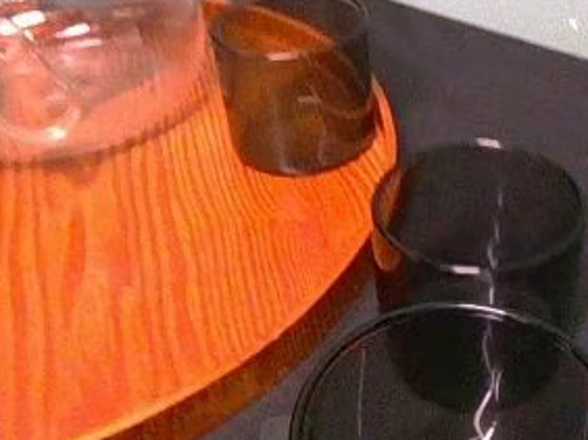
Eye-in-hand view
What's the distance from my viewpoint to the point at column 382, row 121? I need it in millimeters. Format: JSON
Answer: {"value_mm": 357}
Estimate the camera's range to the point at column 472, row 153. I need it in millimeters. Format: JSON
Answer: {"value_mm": 266}
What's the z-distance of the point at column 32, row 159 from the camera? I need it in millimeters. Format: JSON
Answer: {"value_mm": 376}
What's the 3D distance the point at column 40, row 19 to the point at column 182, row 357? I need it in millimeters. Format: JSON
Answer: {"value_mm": 152}
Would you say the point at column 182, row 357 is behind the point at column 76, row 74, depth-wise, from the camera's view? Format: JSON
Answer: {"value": false}
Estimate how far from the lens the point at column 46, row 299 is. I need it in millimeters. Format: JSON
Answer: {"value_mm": 312}
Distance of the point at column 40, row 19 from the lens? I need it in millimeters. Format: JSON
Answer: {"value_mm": 340}
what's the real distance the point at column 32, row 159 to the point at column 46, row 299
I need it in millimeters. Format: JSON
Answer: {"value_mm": 87}
